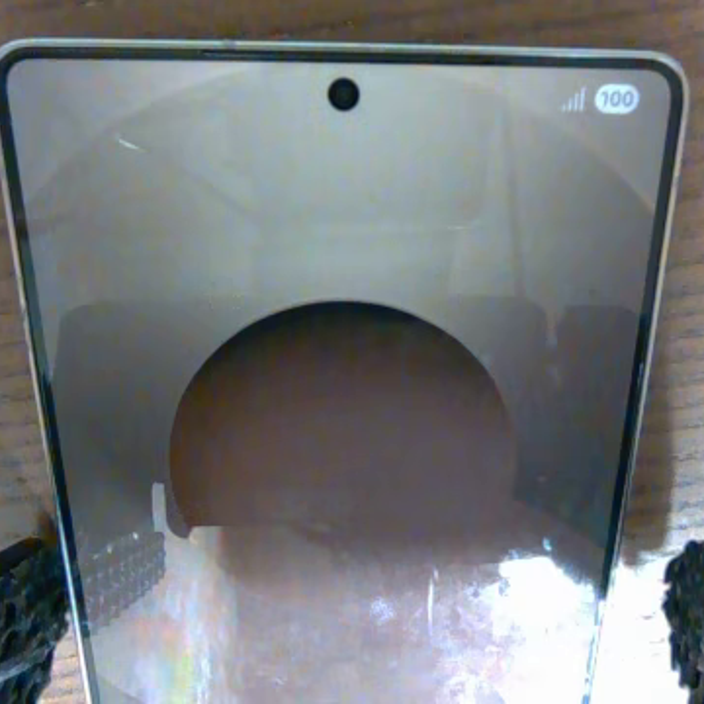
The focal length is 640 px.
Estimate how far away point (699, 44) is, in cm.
7.9
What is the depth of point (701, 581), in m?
0.09
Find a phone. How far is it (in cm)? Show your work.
Position in the image: (341, 227)
Endpoints: (34, 370), (646, 376)
Size in the image = √((646 - 34)² + (376 - 370)²) = 612 px
Actual size ≈ 8.6 cm
Distance from the camera = focal length · actual size / size in the image = 640 · 8.6 / 612 = 9.0 cm
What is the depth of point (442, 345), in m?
0.09
